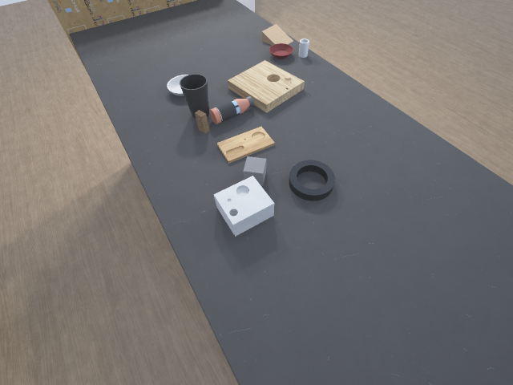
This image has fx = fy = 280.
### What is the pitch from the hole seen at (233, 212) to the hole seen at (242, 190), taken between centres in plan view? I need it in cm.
6

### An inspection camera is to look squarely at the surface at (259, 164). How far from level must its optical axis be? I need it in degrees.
90

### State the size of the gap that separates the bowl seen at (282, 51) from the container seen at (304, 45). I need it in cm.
2

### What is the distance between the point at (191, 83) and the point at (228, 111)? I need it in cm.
14

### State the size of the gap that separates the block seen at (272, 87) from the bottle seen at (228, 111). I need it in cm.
1

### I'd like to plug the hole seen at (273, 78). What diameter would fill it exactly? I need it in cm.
5

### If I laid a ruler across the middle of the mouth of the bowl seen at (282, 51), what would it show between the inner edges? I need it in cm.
9

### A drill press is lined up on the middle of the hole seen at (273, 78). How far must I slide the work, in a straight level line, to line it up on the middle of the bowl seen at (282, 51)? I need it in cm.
20

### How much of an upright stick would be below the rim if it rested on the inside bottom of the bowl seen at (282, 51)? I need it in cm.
2

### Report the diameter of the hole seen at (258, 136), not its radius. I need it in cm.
4

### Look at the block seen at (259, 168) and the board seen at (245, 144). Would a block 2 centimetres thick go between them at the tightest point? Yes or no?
yes

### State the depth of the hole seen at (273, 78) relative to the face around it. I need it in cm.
3

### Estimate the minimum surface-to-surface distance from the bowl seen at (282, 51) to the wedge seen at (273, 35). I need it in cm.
2

